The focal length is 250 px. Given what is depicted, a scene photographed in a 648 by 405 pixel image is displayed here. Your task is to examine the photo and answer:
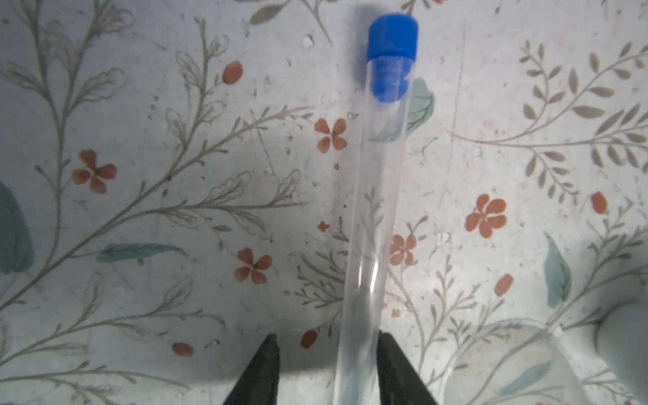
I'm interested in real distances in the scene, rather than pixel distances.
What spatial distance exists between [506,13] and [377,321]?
0.376 feet

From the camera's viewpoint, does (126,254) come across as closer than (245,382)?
No

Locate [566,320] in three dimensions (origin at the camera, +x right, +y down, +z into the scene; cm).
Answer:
(10.6, 4.8, 10.7)

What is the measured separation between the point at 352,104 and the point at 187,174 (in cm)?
6.3

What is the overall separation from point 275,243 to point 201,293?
33 millimetres

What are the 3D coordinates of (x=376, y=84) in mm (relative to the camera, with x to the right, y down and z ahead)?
(17, -36, 82)

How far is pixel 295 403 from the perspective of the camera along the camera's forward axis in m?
0.10

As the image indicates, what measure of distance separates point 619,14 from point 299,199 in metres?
0.13

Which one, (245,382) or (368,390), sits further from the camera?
(368,390)

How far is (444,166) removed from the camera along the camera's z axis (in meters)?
0.10

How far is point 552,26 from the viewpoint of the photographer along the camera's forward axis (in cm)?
9.1

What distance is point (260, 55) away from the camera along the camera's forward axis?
8.6 cm

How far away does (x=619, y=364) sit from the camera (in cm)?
9.9

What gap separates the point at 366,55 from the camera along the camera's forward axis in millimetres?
88

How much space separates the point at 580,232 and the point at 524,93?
6.0 centimetres

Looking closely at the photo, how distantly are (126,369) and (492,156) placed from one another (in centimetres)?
16.2

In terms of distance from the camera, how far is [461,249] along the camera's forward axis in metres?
0.10

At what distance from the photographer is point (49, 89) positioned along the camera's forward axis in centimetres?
8.4

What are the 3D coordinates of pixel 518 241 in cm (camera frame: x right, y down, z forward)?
(8.0, 1.5, 10.1)

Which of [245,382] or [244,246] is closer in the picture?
[245,382]

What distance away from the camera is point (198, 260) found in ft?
0.31
